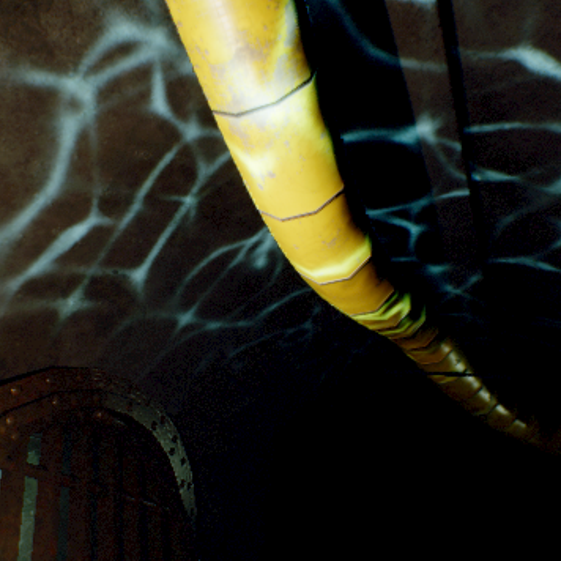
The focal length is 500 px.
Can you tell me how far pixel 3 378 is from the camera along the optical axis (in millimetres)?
2990

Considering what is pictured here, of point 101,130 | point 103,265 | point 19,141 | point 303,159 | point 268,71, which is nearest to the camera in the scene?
point 268,71

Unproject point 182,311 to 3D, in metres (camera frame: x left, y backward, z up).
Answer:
(0.79, -3.90, -0.25)

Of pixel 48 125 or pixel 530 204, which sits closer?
pixel 48 125

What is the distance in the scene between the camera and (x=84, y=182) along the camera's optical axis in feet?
9.44

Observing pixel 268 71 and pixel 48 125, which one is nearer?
pixel 268 71

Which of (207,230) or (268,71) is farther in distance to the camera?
(207,230)

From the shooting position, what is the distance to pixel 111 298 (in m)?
3.43

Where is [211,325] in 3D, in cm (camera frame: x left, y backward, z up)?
(60, -419, -39)

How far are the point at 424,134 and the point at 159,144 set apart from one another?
145 cm

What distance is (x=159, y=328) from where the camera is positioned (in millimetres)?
3856

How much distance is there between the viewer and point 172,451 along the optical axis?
4154mm

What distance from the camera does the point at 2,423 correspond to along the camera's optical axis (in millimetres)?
2764

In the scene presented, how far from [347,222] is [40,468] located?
97.2 inches

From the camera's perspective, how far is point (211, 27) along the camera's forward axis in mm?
1625

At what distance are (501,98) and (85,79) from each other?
2.03m

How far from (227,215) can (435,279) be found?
1664 millimetres

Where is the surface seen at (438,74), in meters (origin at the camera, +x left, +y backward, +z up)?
(-0.70, -2.45, 0.92)

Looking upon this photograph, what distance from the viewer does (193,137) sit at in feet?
9.71

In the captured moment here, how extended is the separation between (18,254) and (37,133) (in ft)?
2.37

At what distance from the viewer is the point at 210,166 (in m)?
3.14

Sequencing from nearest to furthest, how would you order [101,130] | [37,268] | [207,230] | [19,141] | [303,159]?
[303,159] < [19,141] < [101,130] < [37,268] < [207,230]

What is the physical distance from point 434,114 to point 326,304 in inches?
88.1
